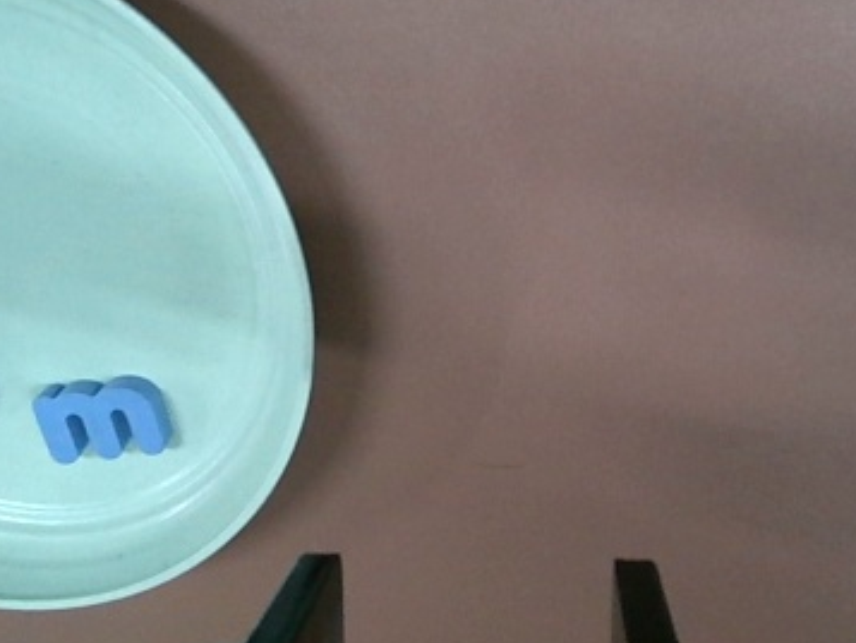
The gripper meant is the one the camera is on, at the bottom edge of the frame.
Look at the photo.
What vertical offset, in the gripper frame, lies between the round pale mint-green plate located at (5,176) and the gripper's approach axis?
(A) 8 cm down (B) 8 cm up
B

What movement along the gripper's own three axes takes its tips to the small blue letter located at (123,411)?
(A) 11 cm to the left, 1 cm up, 11 cm forward (B) 11 cm to the right, 1 cm up, 11 cm forward
A

If we only count the gripper's forward direction, how far is the round pale mint-green plate from the fingertips?
(A) 5 cm (B) 10 cm
B

How much left-right adjustment before the fingers are lined up with the round pale mint-green plate?
(A) 14 cm to the right (B) 14 cm to the left
B

